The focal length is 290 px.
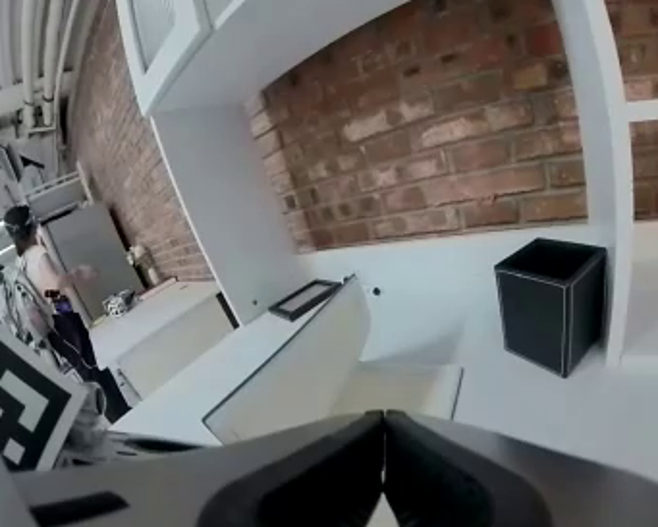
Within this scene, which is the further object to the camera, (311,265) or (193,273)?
(193,273)

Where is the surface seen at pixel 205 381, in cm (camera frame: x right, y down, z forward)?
(-23.7, 21.6, 52.0)

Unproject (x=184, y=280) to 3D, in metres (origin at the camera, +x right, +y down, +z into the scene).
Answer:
(-0.875, 0.100, 1.723)

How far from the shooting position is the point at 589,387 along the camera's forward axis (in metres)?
0.207

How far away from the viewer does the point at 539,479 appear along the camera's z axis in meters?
0.047

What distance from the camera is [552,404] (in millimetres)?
216

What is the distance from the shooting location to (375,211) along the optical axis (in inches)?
27.29

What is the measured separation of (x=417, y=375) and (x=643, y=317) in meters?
0.296

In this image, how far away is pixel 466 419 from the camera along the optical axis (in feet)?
0.825

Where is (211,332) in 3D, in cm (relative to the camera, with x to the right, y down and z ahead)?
(-50.1, 28.7, 120.5)

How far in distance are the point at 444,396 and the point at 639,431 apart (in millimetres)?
199

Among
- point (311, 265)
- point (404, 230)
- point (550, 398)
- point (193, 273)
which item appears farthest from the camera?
point (193, 273)

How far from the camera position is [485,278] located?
48.3cm

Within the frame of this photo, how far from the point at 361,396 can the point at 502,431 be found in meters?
0.168

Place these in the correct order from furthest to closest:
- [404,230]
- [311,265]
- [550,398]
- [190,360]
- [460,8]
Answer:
[190,360], [311,265], [404,230], [460,8], [550,398]

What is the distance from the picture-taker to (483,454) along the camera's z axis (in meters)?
0.062

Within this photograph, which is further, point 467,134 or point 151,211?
point 151,211

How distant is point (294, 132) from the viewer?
29.15 inches

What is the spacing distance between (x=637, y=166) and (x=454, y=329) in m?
0.423

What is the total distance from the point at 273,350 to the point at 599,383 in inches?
19.87

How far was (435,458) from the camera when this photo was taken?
0.069 m

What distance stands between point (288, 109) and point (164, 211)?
112.2 centimetres

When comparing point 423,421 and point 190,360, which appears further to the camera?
point 190,360
